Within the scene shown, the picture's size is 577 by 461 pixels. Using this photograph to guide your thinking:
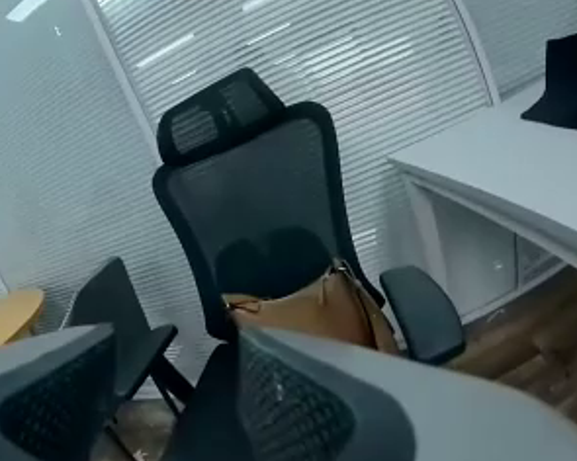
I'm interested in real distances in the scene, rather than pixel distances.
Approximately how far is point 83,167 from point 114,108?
0.846 feet

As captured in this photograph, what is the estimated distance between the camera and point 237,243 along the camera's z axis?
815mm

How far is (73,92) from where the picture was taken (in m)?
0.764

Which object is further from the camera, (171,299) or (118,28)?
(171,299)

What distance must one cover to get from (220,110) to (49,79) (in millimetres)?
695

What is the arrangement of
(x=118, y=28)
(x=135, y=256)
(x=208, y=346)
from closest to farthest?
(x=118, y=28), (x=135, y=256), (x=208, y=346)

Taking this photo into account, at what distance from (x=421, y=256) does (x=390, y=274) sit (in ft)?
1.719

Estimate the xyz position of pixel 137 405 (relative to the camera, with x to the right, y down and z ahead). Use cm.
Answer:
(-64.7, 88.9, 124.7)

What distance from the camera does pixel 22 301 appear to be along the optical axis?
900 millimetres

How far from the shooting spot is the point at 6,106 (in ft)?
2.390

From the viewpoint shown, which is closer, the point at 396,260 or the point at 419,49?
the point at 419,49

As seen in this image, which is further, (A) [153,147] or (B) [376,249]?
(B) [376,249]

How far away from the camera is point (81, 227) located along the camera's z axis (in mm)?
946

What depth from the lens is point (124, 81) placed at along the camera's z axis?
2.557ft

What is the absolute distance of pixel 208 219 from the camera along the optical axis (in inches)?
32.24

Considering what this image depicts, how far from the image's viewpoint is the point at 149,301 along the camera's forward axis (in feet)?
3.549

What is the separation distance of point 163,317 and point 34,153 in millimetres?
853

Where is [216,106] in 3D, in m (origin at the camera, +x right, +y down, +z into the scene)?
(-0.178, -0.332, 0.734)

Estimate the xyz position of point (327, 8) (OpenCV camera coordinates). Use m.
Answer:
(0.170, -0.658, 0.797)

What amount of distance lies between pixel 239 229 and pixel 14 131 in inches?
38.92

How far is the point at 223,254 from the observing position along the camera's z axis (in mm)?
825

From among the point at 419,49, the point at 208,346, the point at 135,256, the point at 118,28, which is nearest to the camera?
the point at 118,28

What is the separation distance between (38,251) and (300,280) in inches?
42.38
